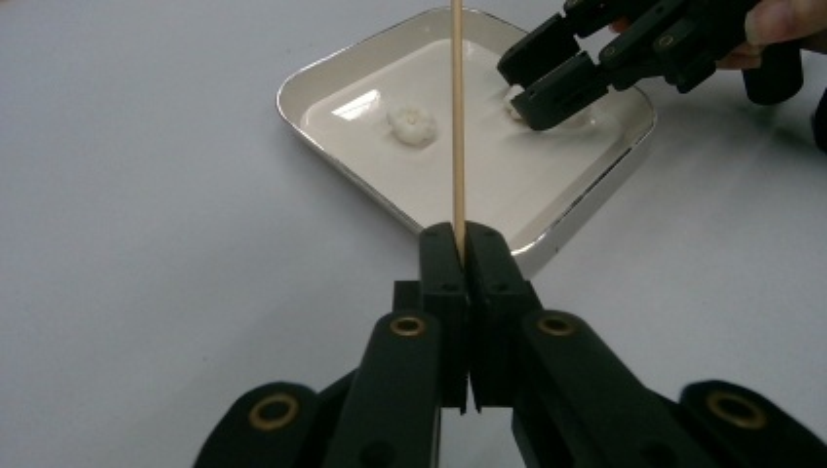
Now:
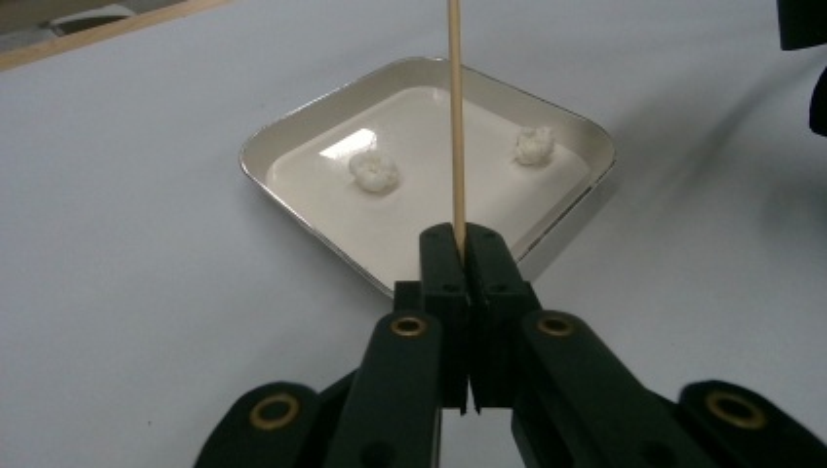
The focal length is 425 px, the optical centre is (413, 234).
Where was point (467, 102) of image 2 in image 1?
[501, 58]
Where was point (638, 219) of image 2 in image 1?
[670, 184]
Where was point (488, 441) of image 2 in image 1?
hidden
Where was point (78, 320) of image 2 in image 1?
[126, 253]
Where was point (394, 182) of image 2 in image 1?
[432, 135]
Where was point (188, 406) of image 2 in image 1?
[239, 338]
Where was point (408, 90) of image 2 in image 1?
[442, 42]
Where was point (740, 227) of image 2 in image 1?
[768, 197]
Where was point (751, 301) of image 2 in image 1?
[776, 267]
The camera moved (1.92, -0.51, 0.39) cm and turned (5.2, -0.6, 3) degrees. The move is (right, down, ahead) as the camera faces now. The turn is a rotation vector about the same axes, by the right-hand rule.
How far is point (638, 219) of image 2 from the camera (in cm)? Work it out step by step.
Match in image 1: (670, 184)
Lens distortion: small
With the camera's turn undone = (670, 184) rotated by (-5.2, 0.6, -3) degrees = (672, 209)
Shift in x = 672 - 638 = 34 px
Pixels from centre = 672 - 413 = 259 px
Depth = (focal length * move right - pixels from centre * move ahead) / shift = (425 * 1.92 - 259 * 0.39) / 34 = (816 - 101.01) / 34 = 714.99 / 34 = 21.0 cm
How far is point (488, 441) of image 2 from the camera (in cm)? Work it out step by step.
Match in image 1: hidden, so can't triangulate
Depth ~ 13.9 cm
